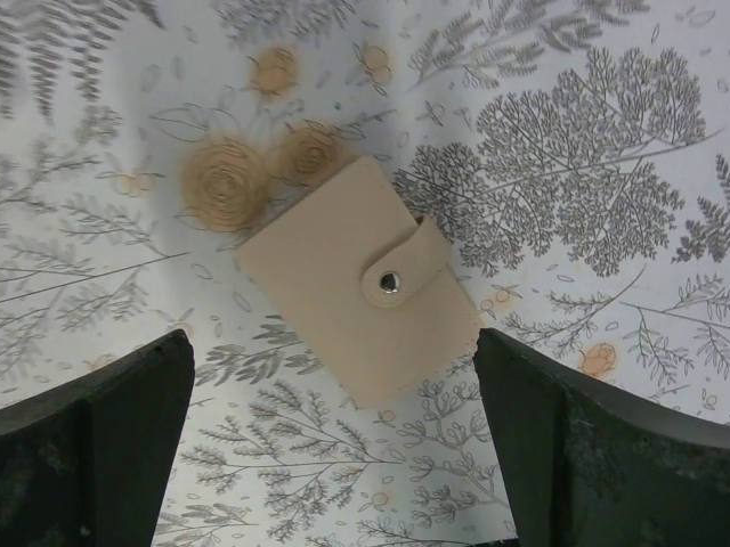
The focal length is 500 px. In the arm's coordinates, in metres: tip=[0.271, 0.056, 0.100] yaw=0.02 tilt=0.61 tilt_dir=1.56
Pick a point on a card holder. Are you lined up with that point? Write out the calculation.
Card holder: pixel (343, 261)
Where the gripper would land, going straight down: (331, 271)
Error right in the image: about 0.006 m
Error up in the image: about 0.005 m
Image right, in the arm's axes = (cos(yaw), sin(yaw)) = (cos(0.02), sin(0.02)) = (1.000, 0.020)
Image up, in the arm's axes = (-sin(yaw), cos(yaw)) = (-0.020, 1.000)
Move = error right * image right + error up * image up = 0.006 * (1.000, 0.020) + 0.005 * (-0.020, 1.000) = (0.006, 0.005) m
Goal = tip + move = (0.271, 0.056) + (0.006, 0.005) = (0.277, 0.061) m
Distance to move = sqrt(0.006^2 + 0.005^2) = 0.008 m
Lined up (within 0.02 m)? 0.008 < 0.02, so yes
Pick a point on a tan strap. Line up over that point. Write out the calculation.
Tan strap: pixel (411, 264)
Where the gripper would land, going straight down: (331, 271)
Error right in the image: about 0.036 m
Error up in the image: about 0.004 m
Image right, in the arm's axes = (cos(yaw), sin(yaw)) = (cos(0.02), sin(0.02)) = (1.000, 0.020)
Image up, in the arm's axes = (-sin(yaw), cos(yaw)) = (-0.020, 1.000)
Move = error right * image right + error up * image up = 0.036 * (1.000, 0.020) + 0.004 * (-0.020, 1.000) = (0.036, 0.005) m
Goal = tip + move = (0.271, 0.056) + (0.036, 0.005) = (0.307, 0.061) m
Distance to move = sqrt(0.036^2 + 0.005^2) = 0.036 m
Lined up already (within 0.02 m)? 0.036 >= 0.02, so no
